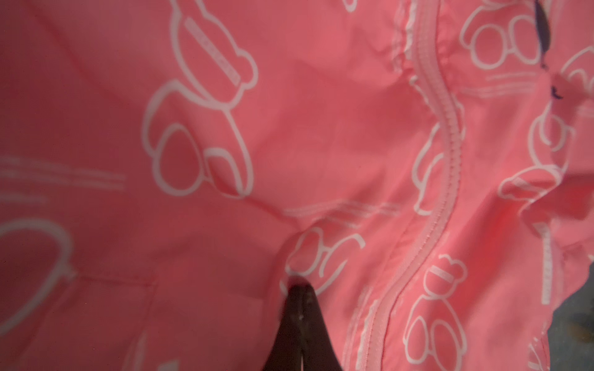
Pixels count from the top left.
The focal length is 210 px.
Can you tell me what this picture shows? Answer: A close, blurry view of crumpled pinkish-red fabric printed with white outline drawings, with a dark gripper tip at the bottom edge.
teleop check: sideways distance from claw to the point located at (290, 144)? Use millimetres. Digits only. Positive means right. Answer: -3
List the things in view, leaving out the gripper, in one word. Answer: Fabric
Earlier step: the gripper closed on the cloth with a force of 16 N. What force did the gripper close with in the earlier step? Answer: The gripper closed with a force of 16 N.
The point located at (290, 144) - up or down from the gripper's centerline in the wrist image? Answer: up
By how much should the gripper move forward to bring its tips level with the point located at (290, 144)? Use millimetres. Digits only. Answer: 17
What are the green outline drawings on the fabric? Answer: They're white, and some look like glasses.
